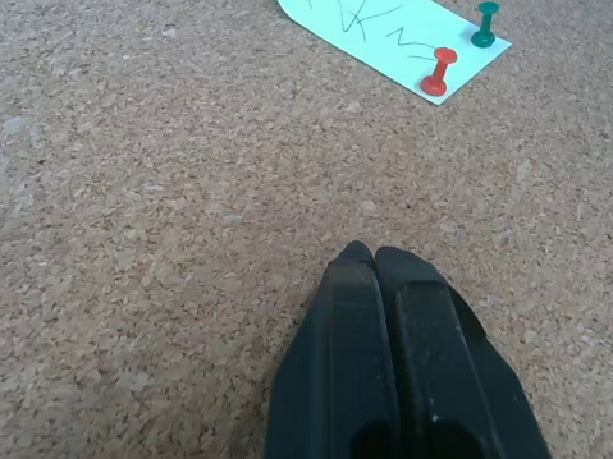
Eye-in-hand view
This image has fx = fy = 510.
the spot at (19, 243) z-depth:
10.4 centimeters
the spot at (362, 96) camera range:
14.4 centimeters
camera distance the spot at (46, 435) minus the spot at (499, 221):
-3.7 centimeters
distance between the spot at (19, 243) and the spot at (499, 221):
10.6 centimeters
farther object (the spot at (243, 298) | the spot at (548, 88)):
The spot at (548, 88)
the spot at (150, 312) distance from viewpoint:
9.7 centimeters
